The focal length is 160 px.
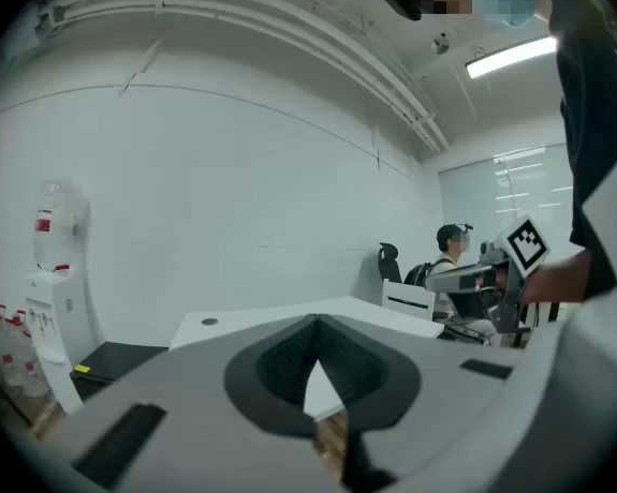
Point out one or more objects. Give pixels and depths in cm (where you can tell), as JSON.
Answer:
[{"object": "white wall", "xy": [245, 197], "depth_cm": 97.1}, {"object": "water dispenser", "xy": [53, 282]}]

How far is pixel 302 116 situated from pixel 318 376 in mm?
1710

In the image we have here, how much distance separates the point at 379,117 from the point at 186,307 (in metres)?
3.055

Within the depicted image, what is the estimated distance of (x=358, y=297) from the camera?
1.460 m

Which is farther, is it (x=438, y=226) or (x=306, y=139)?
(x=438, y=226)

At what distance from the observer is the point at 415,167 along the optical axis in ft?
7.647

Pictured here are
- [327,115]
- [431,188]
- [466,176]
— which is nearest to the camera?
[327,115]

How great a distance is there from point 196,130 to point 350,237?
56.31 inches

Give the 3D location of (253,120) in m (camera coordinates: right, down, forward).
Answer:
(-0.419, -0.921, 0.974)

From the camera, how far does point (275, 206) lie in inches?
42.26

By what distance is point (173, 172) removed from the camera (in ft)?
2.431

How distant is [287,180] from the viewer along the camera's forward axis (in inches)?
44.01

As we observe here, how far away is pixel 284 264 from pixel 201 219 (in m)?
0.592

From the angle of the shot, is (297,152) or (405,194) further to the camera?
(405,194)

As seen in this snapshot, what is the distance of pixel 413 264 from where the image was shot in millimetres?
2063

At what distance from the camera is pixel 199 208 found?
83.1 cm

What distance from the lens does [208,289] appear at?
855 millimetres

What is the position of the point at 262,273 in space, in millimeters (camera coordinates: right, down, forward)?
(-295, 176, 1020)
